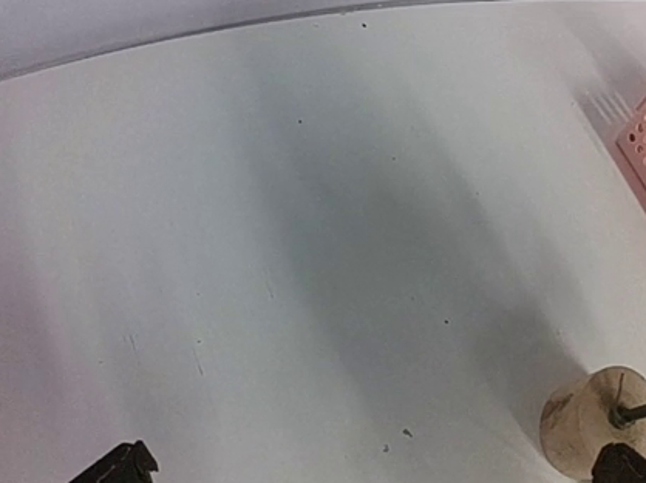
From the camera, how far is the spot at (x=19, y=23)? Round it. Answer: 37 centimetres
Of the spot at (x=189, y=432) and the spot at (x=186, y=189), which one is farther from the camera? Answer: the spot at (x=186, y=189)
How far does the camera sit from the spot at (x=59, y=280)? Round it. Answer: 32 centimetres
